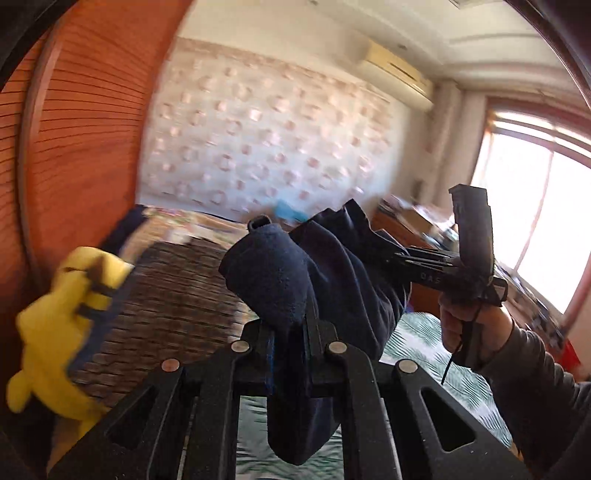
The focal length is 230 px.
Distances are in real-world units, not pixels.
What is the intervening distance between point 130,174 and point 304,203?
59.67 inches

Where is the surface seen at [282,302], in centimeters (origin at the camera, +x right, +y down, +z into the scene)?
(-0.3, 2.5, 10.3)

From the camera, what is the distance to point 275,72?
146.6 cm

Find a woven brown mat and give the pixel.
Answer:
(177, 295)

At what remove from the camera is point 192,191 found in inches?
71.27

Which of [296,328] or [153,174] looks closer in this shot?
[296,328]

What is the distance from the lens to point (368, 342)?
5.25 inches

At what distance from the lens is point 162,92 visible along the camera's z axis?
1337 millimetres

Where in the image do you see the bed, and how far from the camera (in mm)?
(417, 332), 448 mm

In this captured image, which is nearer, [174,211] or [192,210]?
[174,211]

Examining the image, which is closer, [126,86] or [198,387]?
[198,387]

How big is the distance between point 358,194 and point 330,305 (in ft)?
6.95

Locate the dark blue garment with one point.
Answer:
[291,281]

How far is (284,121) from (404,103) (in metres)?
1.26

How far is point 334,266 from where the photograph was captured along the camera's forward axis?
15.7cm

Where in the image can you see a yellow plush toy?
(62, 321)

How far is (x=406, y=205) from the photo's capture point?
188.7 cm

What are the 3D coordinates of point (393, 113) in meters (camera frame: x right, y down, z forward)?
(1.016, -1.324, 1.779)

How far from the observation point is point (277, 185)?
1938 mm

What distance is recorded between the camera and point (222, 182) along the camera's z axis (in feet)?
6.01

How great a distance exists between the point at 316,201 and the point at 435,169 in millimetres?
1231
